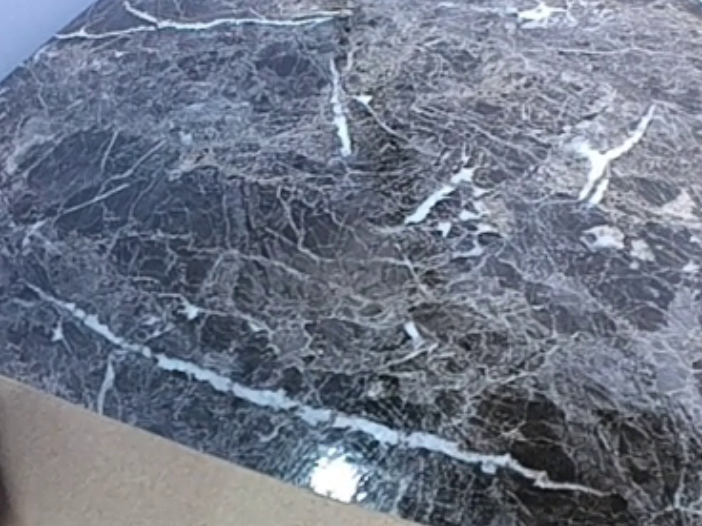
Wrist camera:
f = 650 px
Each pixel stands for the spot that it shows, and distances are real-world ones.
line length point [664, 145] to point [332, 105]	0.162 m
far object point [111, 117] vs point [660, 359]	Point [111, 117]
farther from lens, point [161, 86] or point [664, 145]	Point [161, 86]
nearer item, point [235, 441] vs point [191, 519]	Point [191, 519]
